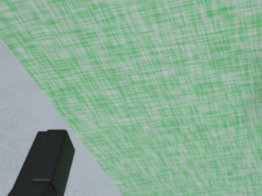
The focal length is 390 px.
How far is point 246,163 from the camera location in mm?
489

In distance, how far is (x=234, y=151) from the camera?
0.47 metres

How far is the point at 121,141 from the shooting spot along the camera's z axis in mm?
481

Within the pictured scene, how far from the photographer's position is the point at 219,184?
536 mm

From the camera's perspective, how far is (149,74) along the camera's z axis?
0.39 metres

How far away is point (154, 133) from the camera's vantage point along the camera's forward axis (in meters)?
0.46
